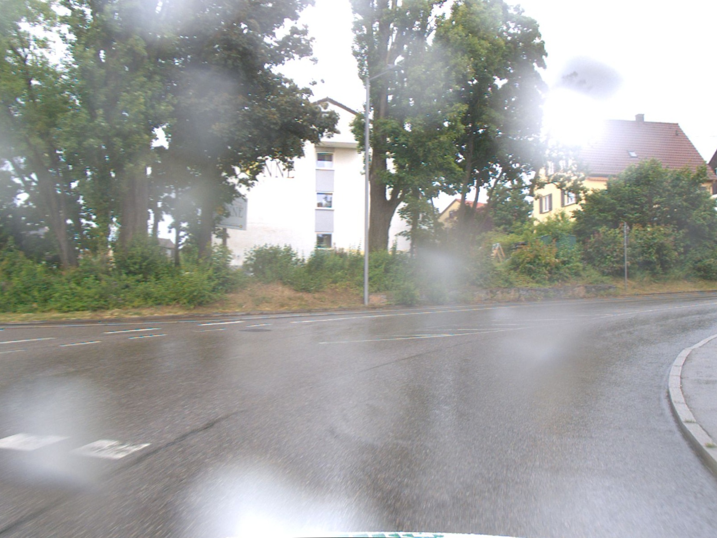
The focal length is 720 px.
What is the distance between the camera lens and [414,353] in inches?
496

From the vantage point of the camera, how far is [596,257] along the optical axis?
3470 centimetres

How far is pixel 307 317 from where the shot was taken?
845 inches

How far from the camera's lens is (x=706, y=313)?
20179 millimetres

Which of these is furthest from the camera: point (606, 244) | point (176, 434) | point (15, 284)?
point (606, 244)

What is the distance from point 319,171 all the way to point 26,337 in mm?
36674

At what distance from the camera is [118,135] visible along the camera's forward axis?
21.9m

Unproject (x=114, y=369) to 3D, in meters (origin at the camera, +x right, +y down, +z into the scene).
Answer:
(-3.52, 1.38, 10.41)

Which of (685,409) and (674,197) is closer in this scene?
(685,409)

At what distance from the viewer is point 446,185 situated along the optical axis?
109 ft

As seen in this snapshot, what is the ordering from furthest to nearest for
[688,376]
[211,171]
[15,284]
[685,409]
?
[211,171] → [15,284] → [688,376] → [685,409]

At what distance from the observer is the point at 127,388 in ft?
28.2

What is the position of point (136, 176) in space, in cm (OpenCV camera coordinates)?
(-670, -265, 2178)

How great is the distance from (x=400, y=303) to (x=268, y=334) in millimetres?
11956

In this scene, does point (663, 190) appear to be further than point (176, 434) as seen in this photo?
Yes

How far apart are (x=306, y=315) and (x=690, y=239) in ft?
76.6

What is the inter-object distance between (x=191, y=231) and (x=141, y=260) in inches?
144

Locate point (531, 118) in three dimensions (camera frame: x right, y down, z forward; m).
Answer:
(8.41, -6.95, 35.16)

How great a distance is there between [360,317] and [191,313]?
5.05 meters

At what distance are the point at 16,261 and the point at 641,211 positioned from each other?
99.1 ft

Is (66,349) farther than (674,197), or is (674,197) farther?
(674,197)

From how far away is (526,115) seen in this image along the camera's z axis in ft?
116

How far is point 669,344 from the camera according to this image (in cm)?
1396
